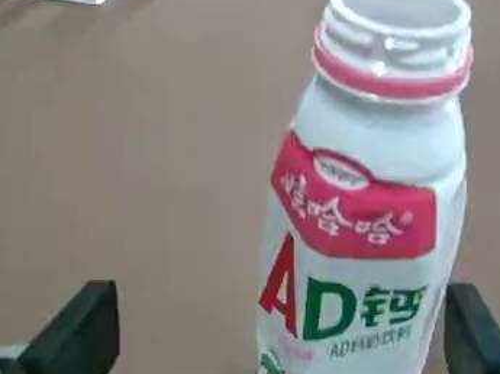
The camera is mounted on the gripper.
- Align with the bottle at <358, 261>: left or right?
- I'd say right.
